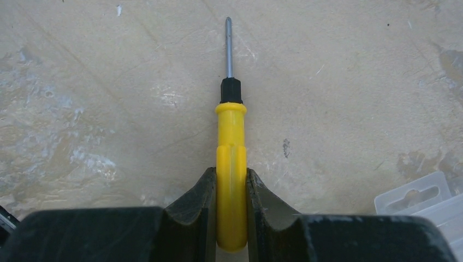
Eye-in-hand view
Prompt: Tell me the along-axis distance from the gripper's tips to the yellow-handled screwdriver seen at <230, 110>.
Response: 1 inch.

